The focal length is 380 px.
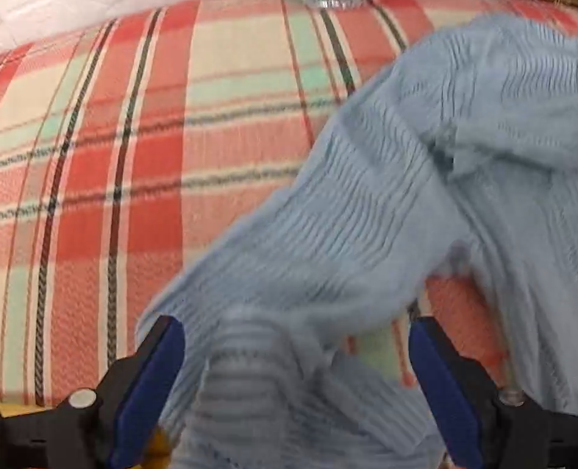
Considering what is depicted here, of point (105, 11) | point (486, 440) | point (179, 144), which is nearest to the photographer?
point (486, 440)

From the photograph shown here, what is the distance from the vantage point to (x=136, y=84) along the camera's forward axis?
25.1 cm

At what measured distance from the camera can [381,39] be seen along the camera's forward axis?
25.6 centimetres

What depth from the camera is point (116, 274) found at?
7.37 inches

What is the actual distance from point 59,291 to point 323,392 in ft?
0.503

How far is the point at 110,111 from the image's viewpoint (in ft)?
0.790

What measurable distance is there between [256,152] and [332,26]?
0.459ft

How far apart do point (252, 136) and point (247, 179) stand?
0.103 ft

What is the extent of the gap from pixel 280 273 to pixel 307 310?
0.023 meters

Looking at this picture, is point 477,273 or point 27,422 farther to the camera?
point 477,273

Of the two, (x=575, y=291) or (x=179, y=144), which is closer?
(x=575, y=291)

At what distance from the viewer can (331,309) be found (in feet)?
0.552

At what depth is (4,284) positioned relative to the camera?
188 mm

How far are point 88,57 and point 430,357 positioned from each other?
13.57 inches

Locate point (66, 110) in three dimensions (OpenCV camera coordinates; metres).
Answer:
(-0.175, -0.097, 0.247)

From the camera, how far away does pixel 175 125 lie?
0.228 meters

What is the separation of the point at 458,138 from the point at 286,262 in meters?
0.122

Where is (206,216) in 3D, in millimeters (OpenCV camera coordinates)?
(-44, -10, 199)

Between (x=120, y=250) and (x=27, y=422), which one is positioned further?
(x=120, y=250)

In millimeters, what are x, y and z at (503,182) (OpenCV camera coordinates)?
(123, -30, 190)

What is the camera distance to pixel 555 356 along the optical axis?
150 mm

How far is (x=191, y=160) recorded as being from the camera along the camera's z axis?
0.215 metres

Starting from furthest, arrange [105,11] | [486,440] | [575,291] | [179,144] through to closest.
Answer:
[105,11] → [179,144] → [575,291] → [486,440]
